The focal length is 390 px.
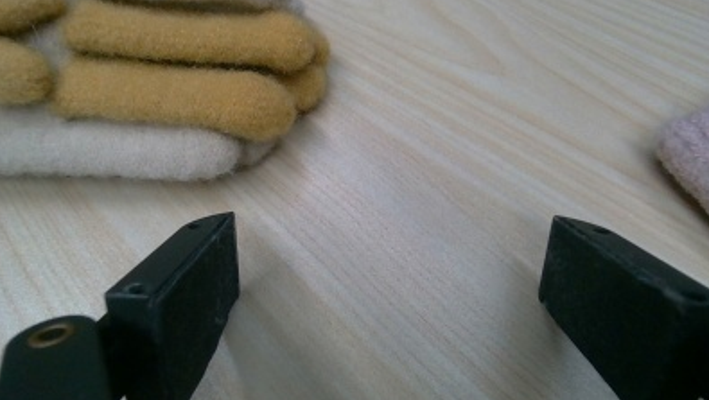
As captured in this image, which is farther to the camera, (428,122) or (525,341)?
(428,122)

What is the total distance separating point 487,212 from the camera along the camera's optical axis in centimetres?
11.5

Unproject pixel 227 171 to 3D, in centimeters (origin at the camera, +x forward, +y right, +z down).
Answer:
(11.6, -3.8, -0.8)

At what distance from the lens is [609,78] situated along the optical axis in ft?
0.470

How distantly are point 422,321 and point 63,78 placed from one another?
0.373 ft

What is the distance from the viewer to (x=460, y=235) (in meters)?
0.112

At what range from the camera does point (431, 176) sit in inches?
4.77

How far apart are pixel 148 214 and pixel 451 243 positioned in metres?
0.088

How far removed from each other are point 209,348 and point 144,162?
2.49 inches

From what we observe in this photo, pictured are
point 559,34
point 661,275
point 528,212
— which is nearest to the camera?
point 661,275

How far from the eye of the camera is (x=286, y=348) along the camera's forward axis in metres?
0.096

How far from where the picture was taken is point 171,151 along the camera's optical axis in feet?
0.359

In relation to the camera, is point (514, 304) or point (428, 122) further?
point (428, 122)

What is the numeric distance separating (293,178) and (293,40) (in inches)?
1.58

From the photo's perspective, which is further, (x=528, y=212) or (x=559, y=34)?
(x=559, y=34)

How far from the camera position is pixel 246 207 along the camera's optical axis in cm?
11.5

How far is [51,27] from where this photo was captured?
0.338 ft

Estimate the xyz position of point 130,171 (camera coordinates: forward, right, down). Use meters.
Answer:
(0.113, -0.065, -0.008)

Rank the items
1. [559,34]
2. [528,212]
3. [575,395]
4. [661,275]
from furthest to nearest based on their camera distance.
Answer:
[559,34] → [528,212] → [575,395] → [661,275]

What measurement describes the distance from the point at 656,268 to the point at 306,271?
0.076 metres

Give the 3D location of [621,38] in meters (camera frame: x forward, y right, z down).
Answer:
(0.154, 0.105, -0.064)

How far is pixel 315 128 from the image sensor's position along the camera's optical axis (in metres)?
0.130

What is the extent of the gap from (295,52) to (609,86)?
4.42 inches
